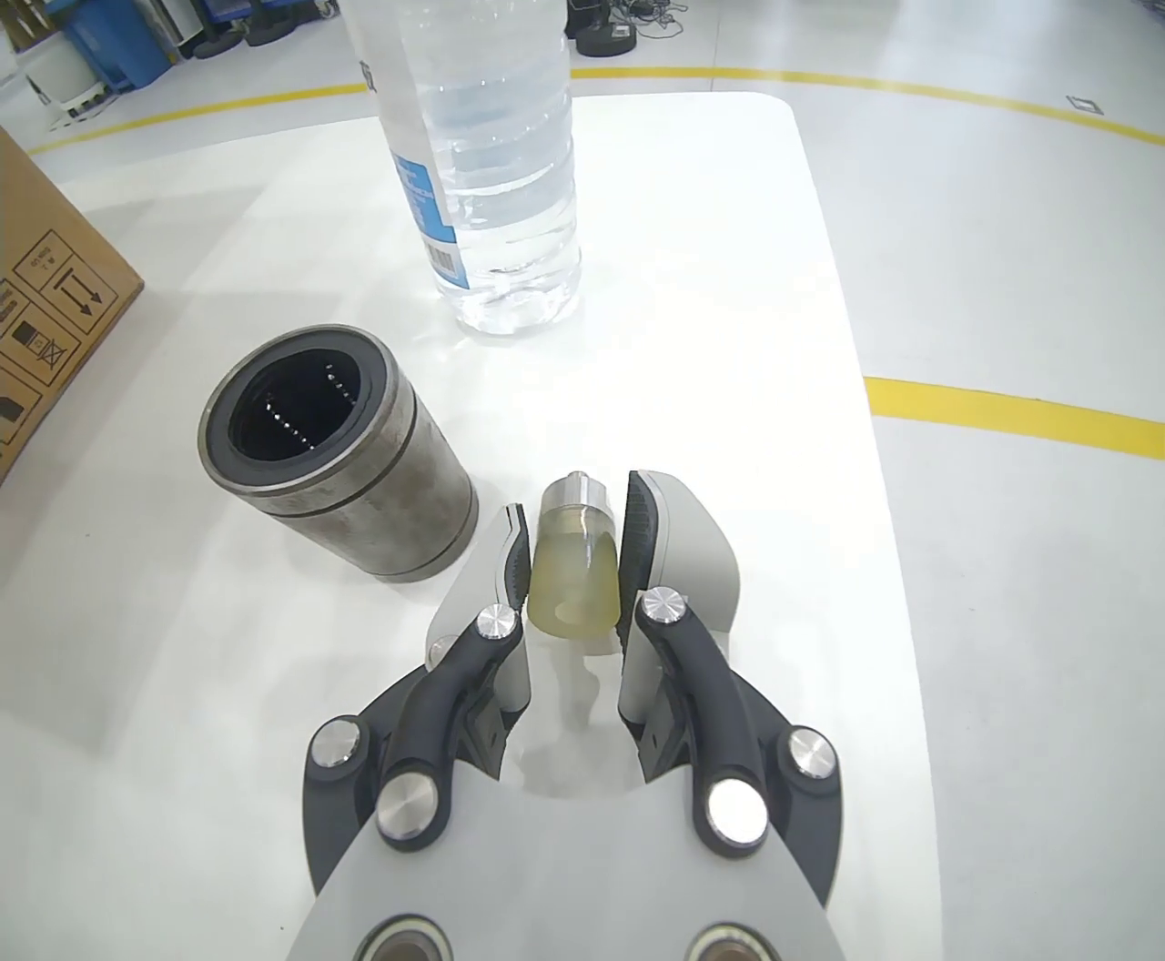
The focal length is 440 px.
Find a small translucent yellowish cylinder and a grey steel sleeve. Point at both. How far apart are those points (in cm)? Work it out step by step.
Small translucent yellowish cylinder: at (572, 583), depth: about 10.4 cm
Grey steel sleeve: at (364, 464), depth: about 10.9 cm
Difference in the image plane: about 5.9 cm
Depth difference = 10.9 - 10.4 = 0.5 cm
Total distance = sqrt(difference in the image plane^2 + depth difference^2) = sqrt(5.9^2 + 0.5^2) = 5.9 cm
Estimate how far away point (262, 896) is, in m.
0.12
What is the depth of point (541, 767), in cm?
12.6
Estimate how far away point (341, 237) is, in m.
0.27
